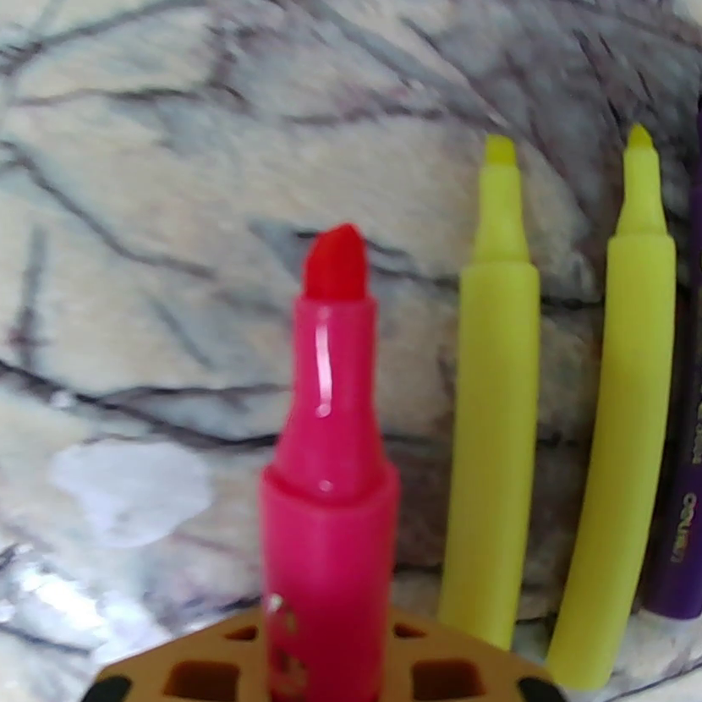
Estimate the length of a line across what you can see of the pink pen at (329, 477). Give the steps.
Physical span ≈ 1.4 cm
Edge pixels: (262, 477), (397, 477)
Apparent span = 397 − 262 = 135 px
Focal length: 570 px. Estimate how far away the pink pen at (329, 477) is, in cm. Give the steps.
Depth = focal length × physical span / apparent span = 570 × 1.4 / 135 = 5.9 cm
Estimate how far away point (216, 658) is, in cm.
6.6
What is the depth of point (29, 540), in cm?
10.9
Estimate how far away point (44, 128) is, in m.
0.119
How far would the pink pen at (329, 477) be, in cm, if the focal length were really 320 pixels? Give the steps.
Depth = focal length × physical span / apparent span = 320 × 1.4 / 135 = 3.3 cm
